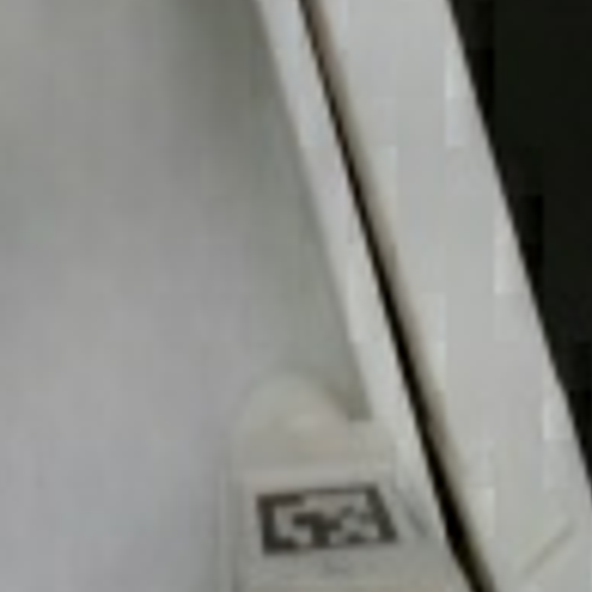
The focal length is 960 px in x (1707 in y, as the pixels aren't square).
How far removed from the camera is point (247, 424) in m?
0.19

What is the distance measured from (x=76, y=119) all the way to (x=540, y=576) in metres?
0.11

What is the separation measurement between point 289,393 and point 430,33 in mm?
50

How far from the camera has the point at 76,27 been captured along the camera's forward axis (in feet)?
0.65

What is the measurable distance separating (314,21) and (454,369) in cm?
4.5

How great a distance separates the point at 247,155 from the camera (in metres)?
0.20

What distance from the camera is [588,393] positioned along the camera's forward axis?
0.704 feet

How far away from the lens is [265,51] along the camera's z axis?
20.2 cm

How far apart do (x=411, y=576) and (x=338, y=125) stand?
6.8 centimetres

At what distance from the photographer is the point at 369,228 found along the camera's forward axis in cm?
18.7

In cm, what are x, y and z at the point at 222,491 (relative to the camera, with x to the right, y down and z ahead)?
(-1.6, 2.4, 20.8)

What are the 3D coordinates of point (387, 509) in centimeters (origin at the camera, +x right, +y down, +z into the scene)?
(1.4, 1.9, 15.0)

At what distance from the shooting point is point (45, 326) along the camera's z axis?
0.20 metres

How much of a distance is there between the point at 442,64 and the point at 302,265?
43mm

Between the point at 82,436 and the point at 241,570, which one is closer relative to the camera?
the point at 241,570

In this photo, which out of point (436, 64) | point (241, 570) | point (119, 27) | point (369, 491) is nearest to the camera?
point (241, 570)

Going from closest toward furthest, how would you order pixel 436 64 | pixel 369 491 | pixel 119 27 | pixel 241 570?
pixel 241 570
pixel 369 491
pixel 436 64
pixel 119 27

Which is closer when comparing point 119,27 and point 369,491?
point 369,491

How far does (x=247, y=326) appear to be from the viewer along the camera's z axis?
0.677 feet

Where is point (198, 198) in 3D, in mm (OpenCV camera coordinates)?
(-21, -12, 203)

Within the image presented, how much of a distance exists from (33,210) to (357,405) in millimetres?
72

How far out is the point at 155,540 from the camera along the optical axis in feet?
0.68
